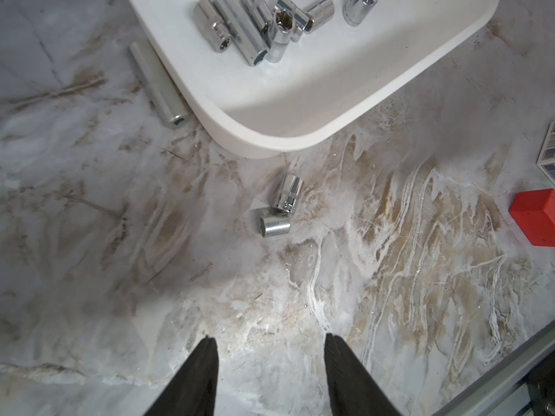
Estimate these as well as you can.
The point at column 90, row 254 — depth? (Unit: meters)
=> The camera is 0.142 m from the point at column 90, row 254.
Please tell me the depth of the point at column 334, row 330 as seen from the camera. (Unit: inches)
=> I'd estimate 7.6 in.
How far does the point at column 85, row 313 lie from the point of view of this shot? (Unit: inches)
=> Approximately 5.5 in.
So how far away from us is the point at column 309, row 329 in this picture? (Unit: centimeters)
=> Its depth is about 18.6 cm.
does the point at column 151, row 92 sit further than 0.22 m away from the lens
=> No.
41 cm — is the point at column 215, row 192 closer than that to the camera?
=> Yes.
